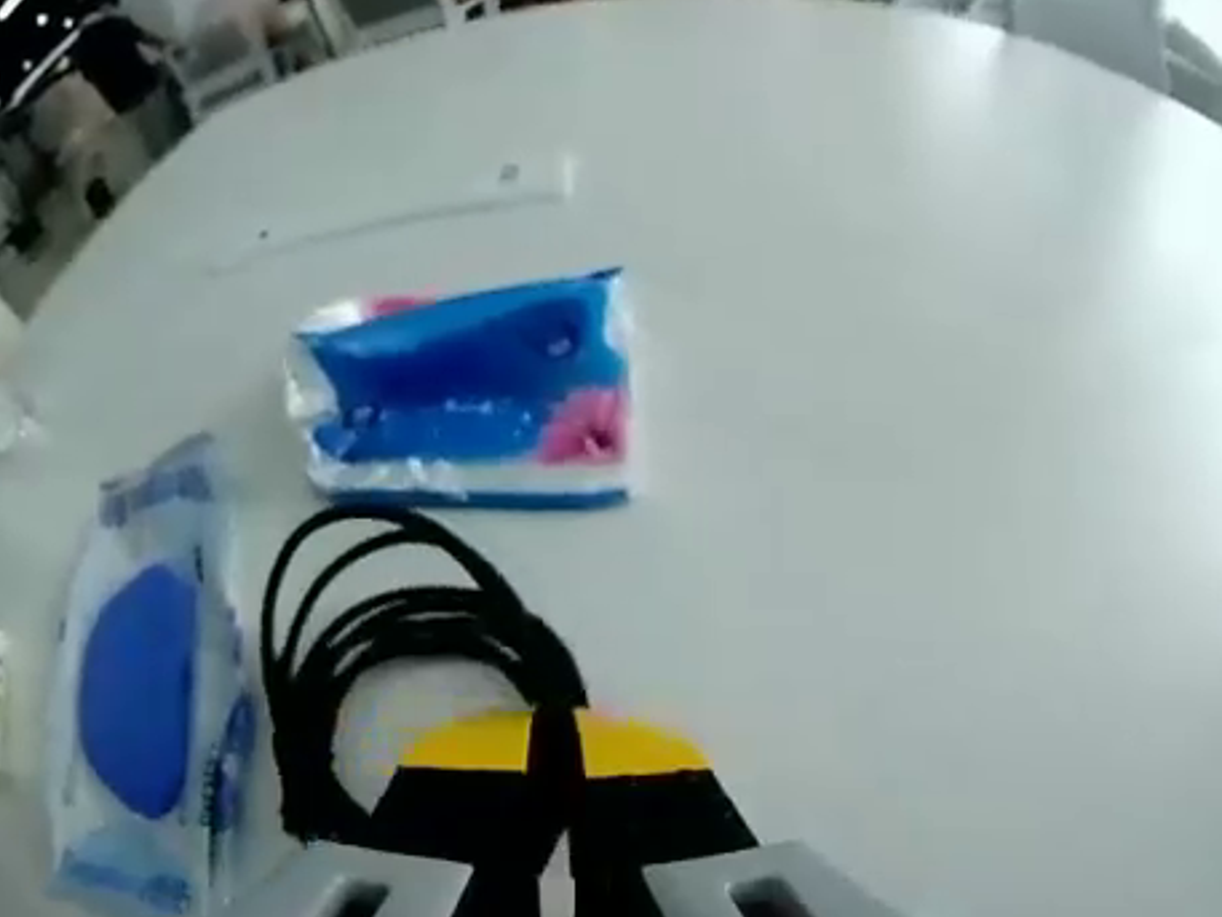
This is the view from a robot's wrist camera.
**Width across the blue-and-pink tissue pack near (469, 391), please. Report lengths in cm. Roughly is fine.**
Just about 7 cm.

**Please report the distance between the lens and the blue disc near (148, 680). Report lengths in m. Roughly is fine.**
The blue disc near (148, 680) sits about 0.17 m away.

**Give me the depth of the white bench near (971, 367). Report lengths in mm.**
It's roughly 185 mm from the lens.

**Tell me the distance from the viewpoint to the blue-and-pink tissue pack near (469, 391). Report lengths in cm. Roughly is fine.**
Maybe 21 cm.

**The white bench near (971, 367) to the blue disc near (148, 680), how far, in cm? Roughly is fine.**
I'd say 36 cm.

